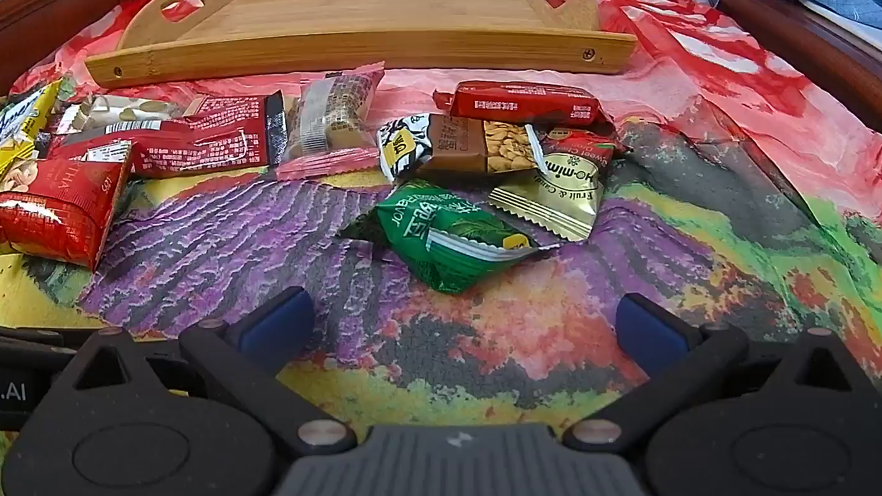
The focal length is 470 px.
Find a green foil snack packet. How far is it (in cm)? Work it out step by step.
Pixel: (447, 241)
Edges: (425, 283), (466, 200)
Apparent size = sqrt((466 - 425)^2 + (283 - 200)^2) = 93 px
Physical size: about 3.0 cm
Depth = focal length * physical size / apparent size = 470 * 3.0 / 93 = 15.2 cm
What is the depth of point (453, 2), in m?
0.391
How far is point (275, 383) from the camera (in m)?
0.066
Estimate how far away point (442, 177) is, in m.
0.182
